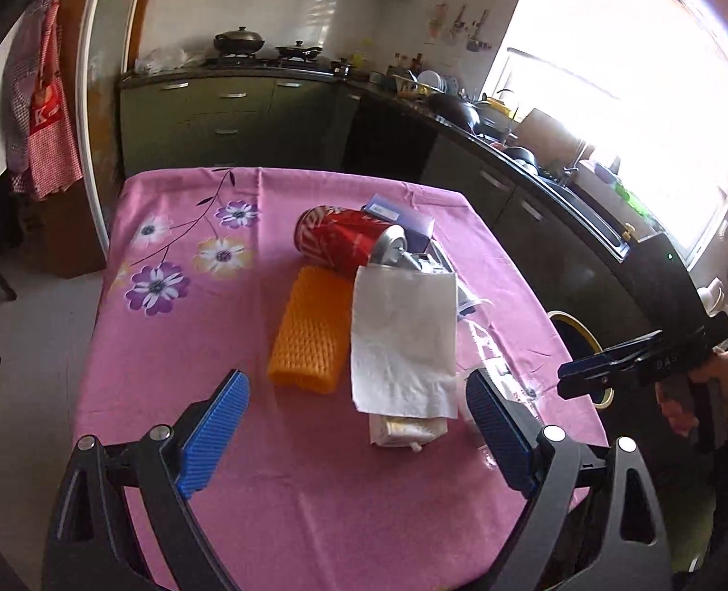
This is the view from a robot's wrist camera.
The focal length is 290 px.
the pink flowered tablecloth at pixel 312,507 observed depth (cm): 16.7
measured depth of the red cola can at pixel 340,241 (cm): 27.4
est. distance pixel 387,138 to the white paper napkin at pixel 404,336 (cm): 127.4
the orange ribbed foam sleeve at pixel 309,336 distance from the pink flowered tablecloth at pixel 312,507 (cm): 13.8
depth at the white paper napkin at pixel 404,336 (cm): 24.2
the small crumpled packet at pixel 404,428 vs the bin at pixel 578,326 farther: bin
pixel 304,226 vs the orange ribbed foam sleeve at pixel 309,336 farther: pixel 304,226
